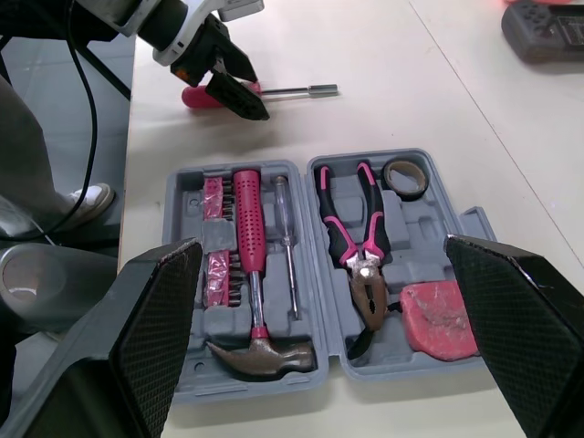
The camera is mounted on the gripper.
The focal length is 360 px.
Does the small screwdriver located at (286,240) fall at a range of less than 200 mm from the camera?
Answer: No
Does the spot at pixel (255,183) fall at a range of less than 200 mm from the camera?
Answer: No
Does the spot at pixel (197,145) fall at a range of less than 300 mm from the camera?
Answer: No
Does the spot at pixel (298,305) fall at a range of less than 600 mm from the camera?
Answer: Yes
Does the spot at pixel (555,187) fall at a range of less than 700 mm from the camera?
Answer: Yes
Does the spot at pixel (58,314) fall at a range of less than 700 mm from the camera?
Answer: Yes
